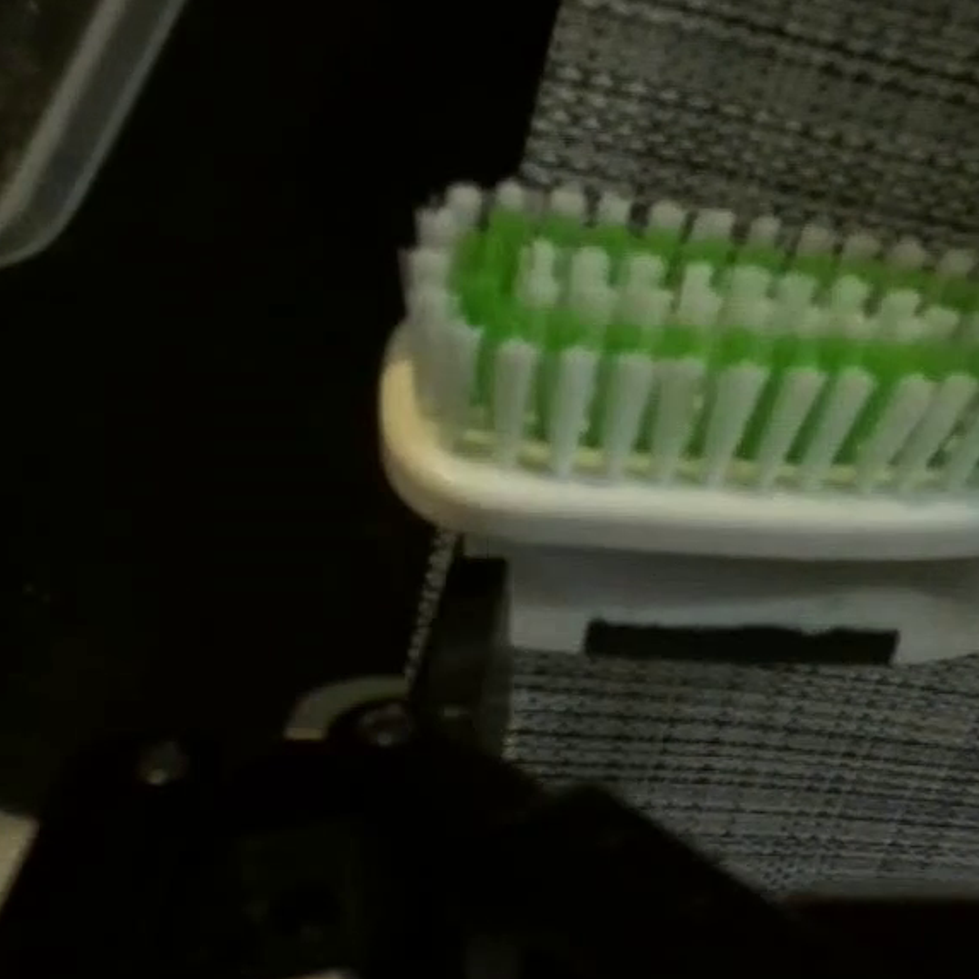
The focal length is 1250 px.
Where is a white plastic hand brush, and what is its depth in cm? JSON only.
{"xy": [812, 414], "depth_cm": 14.6}
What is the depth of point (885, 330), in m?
0.148
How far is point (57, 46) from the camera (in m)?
0.144
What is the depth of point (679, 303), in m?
0.146
